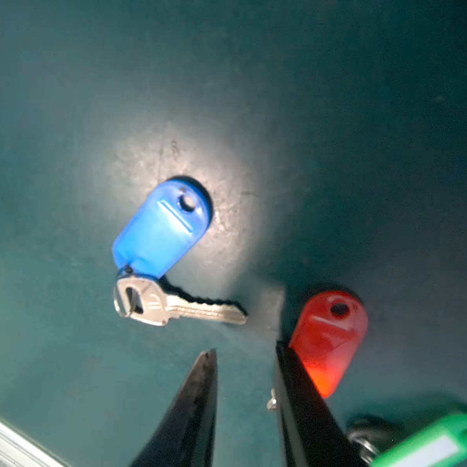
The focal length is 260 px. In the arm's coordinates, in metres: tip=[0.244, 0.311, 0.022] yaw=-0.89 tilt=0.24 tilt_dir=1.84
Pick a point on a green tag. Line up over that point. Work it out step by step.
Green tag: pixel (434, 441)
Spot straight below the gripper: (259, 345)
Error right in the picture ≈ 0.066 m
Error up in the picture ≈ -0.021 m
Picture right, in the arm's axes = (cos(yaw), sin(yaw)) = (cos(-0.89), sin(-0.89)) = (0.629, -0.777)
Picture up, in the arm's axes = (-sin(yaw), cos(yaw)) = (0.777, 0.629)
Move = error right × picture right + error up × picture up = 0.066 × (0.629, -0.777) + (-0.021) × (0.777, 0.629) = (0.025, -0.064) m
Target = tip + move = (0.244, 0.311) + (0.025, -0.064) = (0.269, 0.247) m
Length of the move = √(0.025² + (-0.064)²) = 0.069 m
Already lined up (within 0.02 m)? 0.069 ≥ 0.02, so no
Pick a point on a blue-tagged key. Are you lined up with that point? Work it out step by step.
Blue-tagged key: pixel (158, 234)
Spot straight below the gripper: (259, 345)
Error right in the picture ≈ -0.037 m
Error up in the picture ≈ 0.045 m
Picture right, in the arm's axes = (cos(yaw), sin(yaw)) = (cos(-0.89), sin(-0.89)) = (0.629, -0.777)
Picture up, in the arm's axes = (-sin(yaw), cos(yaw)) = (0.777, 0.629)
Move = error right × picture right + error up × picture up = -0.037 × (0.629, -0.777) + 0.045 × (0.777, 0.629) = (0.012, 0.057) m
Target = tip + move = (0.244, 0.311) + (0.012, 0.057) = (0.256, 0.368) m
Length of the move = √(0.012² + 0.057²) = 0.058 m
Lined up (within 0.02 m)? 0.058 ≥ 0.02, so no
